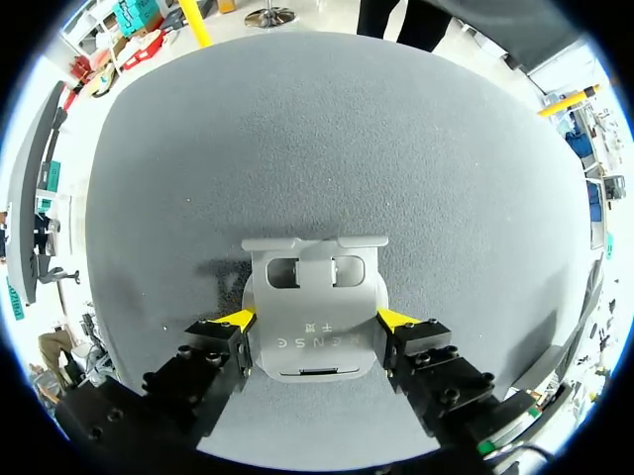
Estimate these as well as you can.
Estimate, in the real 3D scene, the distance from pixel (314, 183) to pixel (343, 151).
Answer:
~2.9 centimeters
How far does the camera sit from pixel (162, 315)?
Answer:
~11.3 centimeters
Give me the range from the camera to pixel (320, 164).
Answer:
~12.5 centimeters
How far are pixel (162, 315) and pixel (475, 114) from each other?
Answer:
~32.9 centimeters
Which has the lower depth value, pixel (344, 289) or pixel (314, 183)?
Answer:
pixel (344, 289)
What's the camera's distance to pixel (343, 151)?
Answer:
~12.7 centimeters
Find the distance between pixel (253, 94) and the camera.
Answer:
~12.1 centimeters
